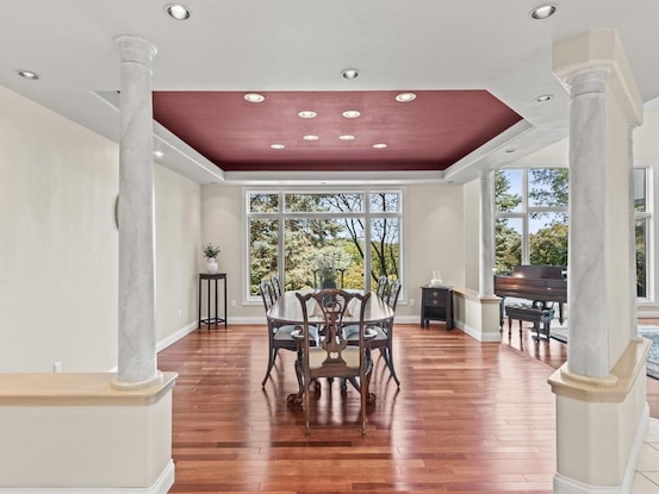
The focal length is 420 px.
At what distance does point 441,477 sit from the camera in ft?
8.31

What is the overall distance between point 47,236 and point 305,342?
234 centimetres

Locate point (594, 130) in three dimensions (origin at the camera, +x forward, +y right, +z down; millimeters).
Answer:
(2365, 1505, -664)

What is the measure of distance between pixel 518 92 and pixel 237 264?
5.57 m

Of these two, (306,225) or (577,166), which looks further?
(306,225)

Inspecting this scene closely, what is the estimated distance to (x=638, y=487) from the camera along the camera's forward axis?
247 cm

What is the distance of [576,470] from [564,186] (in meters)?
7.55

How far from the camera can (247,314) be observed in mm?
7549

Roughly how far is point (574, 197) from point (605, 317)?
0.71 m

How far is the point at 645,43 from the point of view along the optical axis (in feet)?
7.96

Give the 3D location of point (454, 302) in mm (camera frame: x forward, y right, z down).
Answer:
(7248, 2183, 978)

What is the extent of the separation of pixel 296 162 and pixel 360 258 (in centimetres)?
218

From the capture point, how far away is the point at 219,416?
347 centimetres

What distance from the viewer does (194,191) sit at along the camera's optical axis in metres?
7.13

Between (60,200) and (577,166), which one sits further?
(60,200)

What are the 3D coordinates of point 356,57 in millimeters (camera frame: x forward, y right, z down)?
(2548, 168, -1159)

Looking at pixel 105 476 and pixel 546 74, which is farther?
pixel 546 74

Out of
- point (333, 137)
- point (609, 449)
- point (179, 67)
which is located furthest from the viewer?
point (333, 137)

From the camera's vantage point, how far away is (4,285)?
301cm

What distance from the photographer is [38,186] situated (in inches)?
133

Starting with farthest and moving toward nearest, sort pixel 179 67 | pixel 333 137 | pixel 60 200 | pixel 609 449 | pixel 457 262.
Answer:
1. pixel 457 262
2. pixel 333 137
3. pixel 60 200
4. pixel 179 67
5. pixel 609 449

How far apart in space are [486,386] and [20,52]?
4593 millimetres

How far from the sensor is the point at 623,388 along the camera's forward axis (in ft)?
7.47
